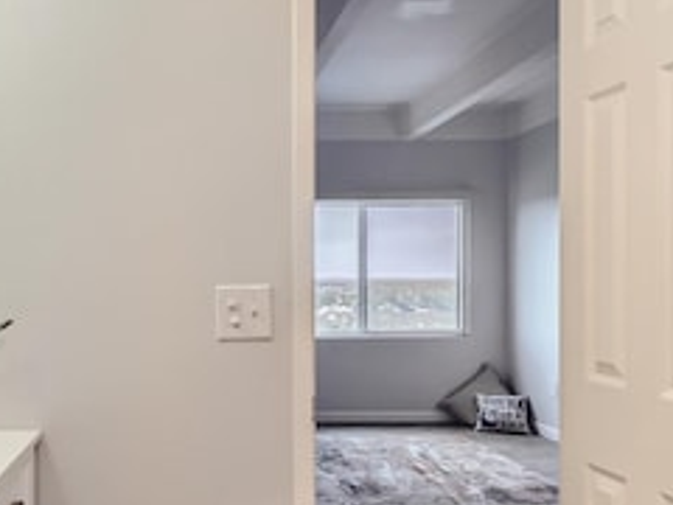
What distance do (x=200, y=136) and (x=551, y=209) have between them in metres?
4.95

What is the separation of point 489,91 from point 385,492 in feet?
8.96

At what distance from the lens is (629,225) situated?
1742 millimetres

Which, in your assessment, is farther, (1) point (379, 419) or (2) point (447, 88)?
(1) point (379, 419)

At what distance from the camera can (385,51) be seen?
5.13 meters

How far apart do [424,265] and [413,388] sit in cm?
108

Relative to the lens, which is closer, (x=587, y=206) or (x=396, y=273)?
(x=587, y=206)

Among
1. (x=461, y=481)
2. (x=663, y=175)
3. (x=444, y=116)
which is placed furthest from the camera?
(x=444, y=116)

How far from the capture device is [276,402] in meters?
1.91

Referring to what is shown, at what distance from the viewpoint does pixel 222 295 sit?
1.88 m

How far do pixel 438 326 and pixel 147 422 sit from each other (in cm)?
566

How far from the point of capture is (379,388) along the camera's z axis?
7.12 m

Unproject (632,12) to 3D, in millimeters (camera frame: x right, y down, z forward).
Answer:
(552, -462, 1731)

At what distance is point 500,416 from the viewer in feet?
22.2

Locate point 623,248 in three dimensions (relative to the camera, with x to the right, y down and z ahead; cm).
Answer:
(55, -1, 176)

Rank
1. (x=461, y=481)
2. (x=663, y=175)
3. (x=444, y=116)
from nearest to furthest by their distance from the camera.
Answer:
(x=663, y=175) → (x=461, y=481) → (x=444, y=116)

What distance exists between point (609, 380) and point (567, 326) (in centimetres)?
19

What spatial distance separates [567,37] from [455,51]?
3352mm

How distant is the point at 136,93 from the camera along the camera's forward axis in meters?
1.86

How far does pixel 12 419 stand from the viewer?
1780 mm

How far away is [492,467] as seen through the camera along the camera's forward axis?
18.3 ft

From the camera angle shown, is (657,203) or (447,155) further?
(447,155)

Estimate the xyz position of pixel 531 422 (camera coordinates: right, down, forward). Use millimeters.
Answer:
(1468, 1349, 6788)
